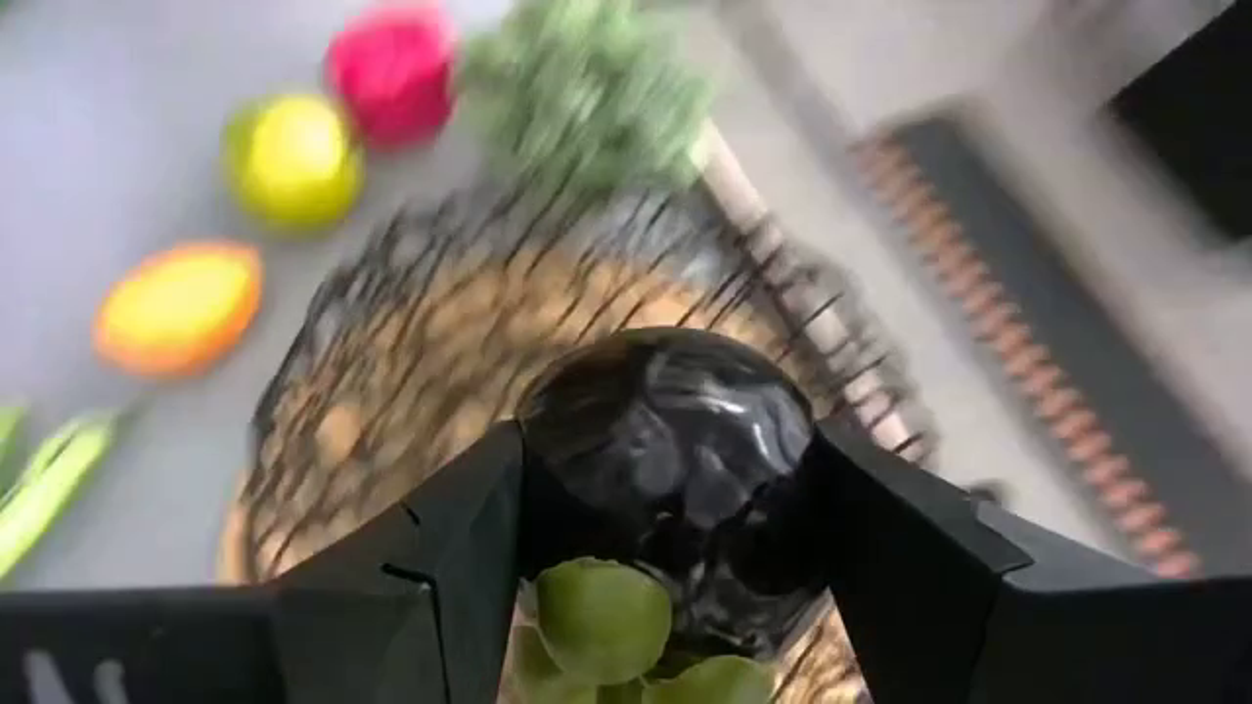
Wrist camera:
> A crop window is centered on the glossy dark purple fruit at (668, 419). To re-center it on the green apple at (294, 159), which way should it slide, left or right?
left
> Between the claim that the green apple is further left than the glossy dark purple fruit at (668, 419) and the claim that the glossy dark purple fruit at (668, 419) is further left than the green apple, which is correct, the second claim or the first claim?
the first claim
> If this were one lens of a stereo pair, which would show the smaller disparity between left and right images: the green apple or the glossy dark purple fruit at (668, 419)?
the green apple
